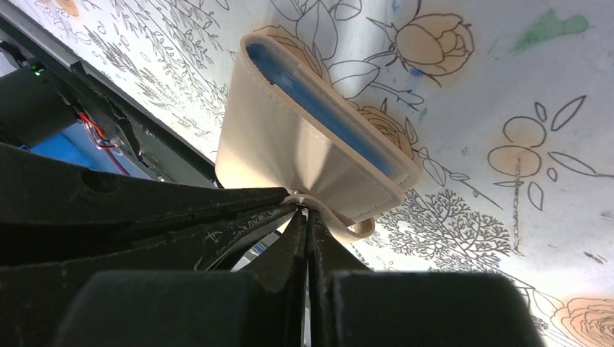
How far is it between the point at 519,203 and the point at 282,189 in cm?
8.8

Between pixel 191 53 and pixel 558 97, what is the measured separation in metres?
0.140

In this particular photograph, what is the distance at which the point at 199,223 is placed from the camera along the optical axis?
10.1 cm

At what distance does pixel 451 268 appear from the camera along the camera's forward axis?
137mm

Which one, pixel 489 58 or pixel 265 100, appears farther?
pixel 265 100

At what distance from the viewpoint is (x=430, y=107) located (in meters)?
0.090

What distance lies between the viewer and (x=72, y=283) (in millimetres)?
60

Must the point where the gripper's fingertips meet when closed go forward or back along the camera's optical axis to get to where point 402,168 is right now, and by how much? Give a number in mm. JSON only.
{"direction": "back", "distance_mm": 43}

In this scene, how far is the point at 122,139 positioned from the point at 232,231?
0.825 ft

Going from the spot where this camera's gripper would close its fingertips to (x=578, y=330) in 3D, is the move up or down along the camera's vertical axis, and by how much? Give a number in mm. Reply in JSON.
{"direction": "down", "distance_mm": 39}

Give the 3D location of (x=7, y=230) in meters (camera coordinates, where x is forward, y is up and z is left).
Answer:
(0.057, -0.010, 0.055)

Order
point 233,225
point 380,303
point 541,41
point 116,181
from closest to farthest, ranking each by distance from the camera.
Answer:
point 380,303
point 541,41
point 116,181
point 233,225

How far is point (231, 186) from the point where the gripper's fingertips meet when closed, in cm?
5.1

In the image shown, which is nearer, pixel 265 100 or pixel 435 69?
pixel 435 69

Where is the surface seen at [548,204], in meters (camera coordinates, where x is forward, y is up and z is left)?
(0.088, -0.008, -0.068)

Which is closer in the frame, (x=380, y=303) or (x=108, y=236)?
(x=380, y=303)

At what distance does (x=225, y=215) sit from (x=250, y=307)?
3.19 inches

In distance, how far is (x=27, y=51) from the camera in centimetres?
29.1

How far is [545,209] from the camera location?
3.52 inches

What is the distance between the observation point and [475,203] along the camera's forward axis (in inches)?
4.08

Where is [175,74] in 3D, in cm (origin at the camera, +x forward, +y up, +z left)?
(16.9, 5.6, 7.3)

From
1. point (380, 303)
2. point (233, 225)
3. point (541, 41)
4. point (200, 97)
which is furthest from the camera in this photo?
point (200, 97)

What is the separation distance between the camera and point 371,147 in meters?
0.107

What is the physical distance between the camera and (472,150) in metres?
0.091

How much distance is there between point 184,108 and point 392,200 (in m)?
0.143

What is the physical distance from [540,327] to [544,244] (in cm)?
5.4

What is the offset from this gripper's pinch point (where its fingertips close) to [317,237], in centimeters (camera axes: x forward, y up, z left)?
(-4.3, -0.2, -0.3)
